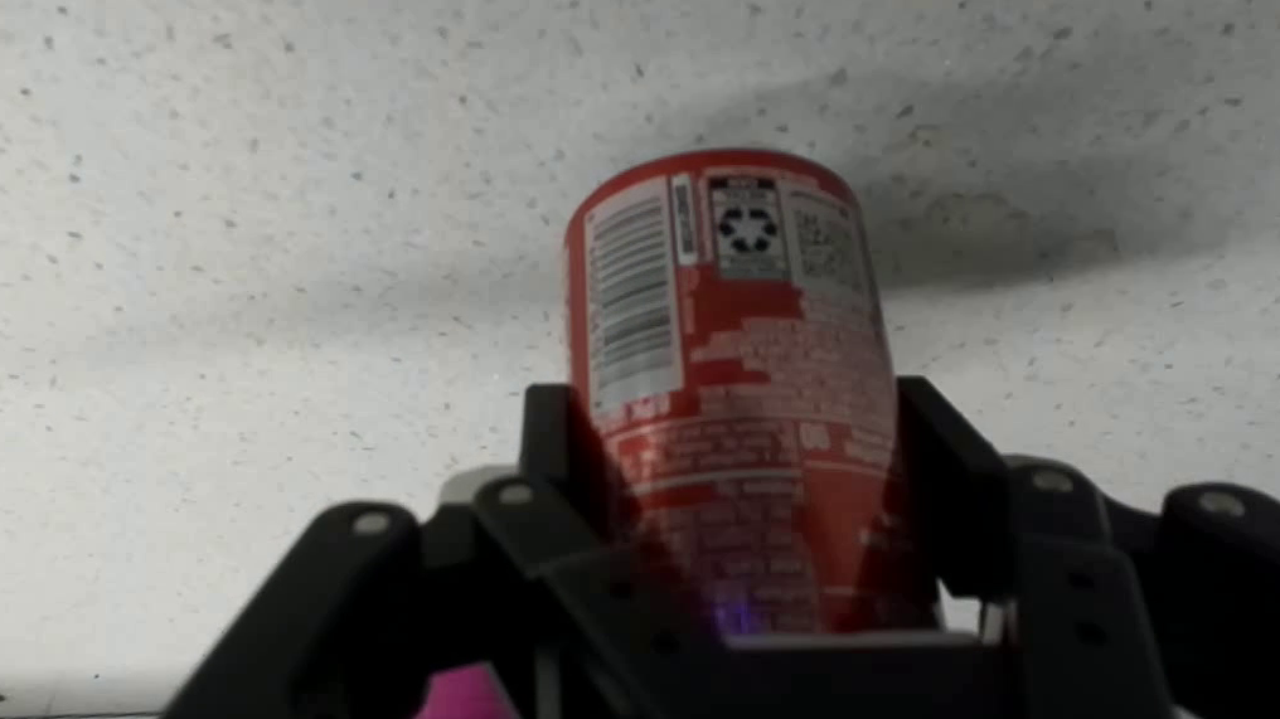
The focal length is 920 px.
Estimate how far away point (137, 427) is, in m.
0.290
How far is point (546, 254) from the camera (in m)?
0.216
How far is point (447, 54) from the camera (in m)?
0.172
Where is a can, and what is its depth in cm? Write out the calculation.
Location: (726, 324)
Endpoints: (595, 430), (892, 374)
Apparent size = √((892 - 595)² + (430 - 374)²) = 302 px
True size ≈ 4.8 cm
Distance from the camera = focal length · true size / apparent size = 920 · 4.8 / 302 = 14.6 cm
